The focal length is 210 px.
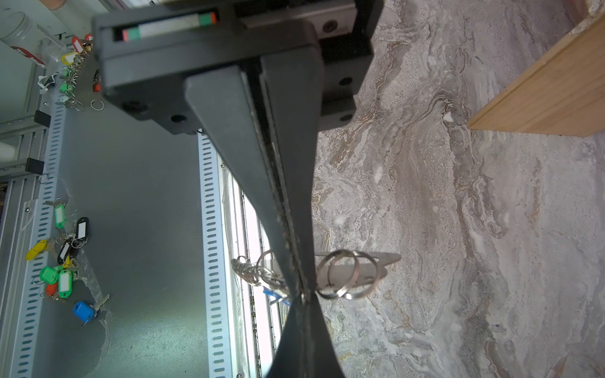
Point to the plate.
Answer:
(386,259)

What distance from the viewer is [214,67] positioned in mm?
65

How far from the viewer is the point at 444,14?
1.580ft

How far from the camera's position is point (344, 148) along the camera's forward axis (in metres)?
0.43

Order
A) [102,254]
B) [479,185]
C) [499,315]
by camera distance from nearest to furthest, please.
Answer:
[499,315]
[479,185]
[102,254]

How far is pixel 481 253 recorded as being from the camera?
0.36 meters

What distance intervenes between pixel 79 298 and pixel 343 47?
60.8cm

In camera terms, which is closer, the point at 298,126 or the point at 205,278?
the point at 298,126

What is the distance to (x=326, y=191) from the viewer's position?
41.0 centimetres

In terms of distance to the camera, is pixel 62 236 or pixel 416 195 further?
pixel 62 236

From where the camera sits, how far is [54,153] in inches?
19.51

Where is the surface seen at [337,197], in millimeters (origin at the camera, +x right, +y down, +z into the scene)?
(63, 25, 406)

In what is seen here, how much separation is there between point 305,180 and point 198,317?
1.390ft

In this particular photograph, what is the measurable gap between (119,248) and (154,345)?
188mm

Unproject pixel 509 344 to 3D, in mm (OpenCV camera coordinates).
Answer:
(315, 230, 324)

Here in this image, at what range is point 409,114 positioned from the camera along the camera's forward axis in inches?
17.00

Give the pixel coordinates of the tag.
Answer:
[274, 295]

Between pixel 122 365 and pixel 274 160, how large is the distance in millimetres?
527

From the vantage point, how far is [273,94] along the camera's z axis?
0.07m
